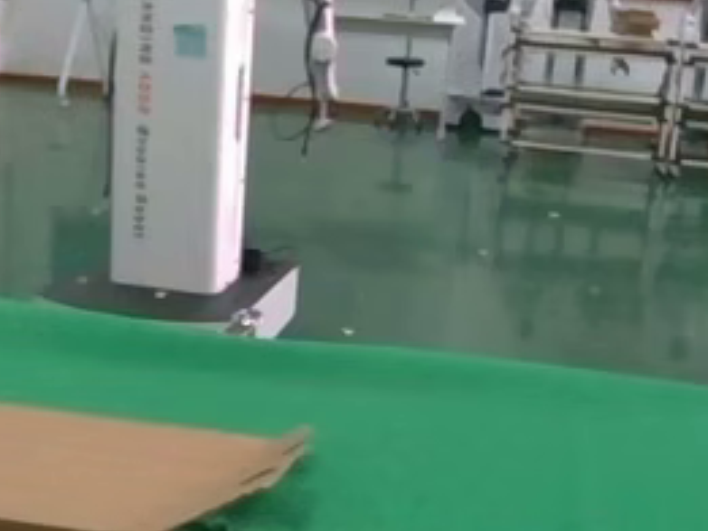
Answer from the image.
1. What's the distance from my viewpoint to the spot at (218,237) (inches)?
104.0 in.
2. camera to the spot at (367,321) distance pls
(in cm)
340.4 cm.
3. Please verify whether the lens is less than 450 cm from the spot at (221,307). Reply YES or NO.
YES.
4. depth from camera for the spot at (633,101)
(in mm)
5943 mm.
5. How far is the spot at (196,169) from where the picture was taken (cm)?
257.6 cm.
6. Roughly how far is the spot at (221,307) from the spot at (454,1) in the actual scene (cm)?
425.5 cm.
